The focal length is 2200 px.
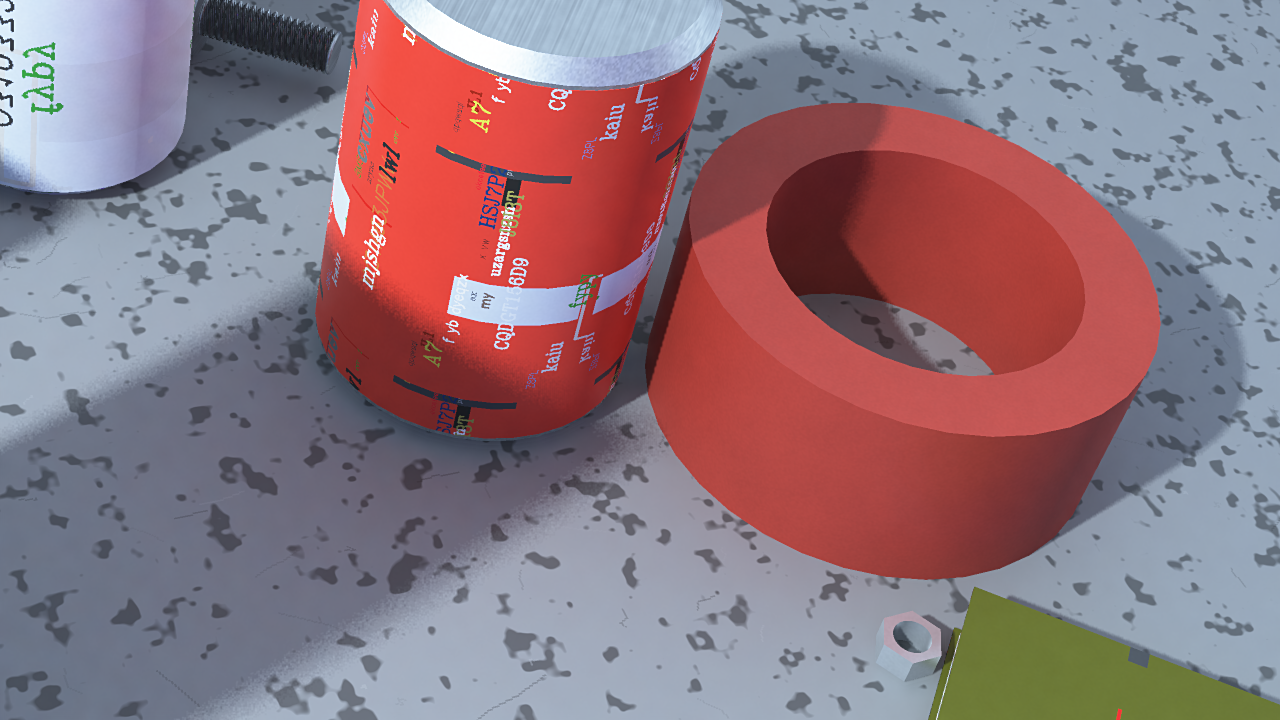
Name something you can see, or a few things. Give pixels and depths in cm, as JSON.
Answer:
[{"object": "can", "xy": [503, 202], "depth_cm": 44.6}, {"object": "bolt", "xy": [265, 33], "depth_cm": 56.9}]

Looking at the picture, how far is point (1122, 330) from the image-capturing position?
0.501 m

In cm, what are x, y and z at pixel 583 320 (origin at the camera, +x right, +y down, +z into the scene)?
(-1.2, -0.9, 47.8)

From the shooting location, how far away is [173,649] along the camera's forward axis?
1.453 ft

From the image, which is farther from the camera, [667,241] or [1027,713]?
[667,241]

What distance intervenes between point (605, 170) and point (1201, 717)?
172mm

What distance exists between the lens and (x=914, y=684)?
477 mm

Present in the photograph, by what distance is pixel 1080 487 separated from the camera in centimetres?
50.6

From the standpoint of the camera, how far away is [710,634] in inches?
18.69

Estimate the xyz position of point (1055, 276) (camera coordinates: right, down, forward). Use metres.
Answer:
(0.099, -0.020, 0.525)

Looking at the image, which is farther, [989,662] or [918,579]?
[918,579]

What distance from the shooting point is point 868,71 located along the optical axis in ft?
2.090

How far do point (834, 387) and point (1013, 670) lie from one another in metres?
0.071

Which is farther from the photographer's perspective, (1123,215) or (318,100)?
(1123,215)

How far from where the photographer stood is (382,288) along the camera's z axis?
0.474 meters

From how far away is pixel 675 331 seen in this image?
19.81 inches

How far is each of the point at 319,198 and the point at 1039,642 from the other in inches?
8.21

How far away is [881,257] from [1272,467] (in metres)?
0.111
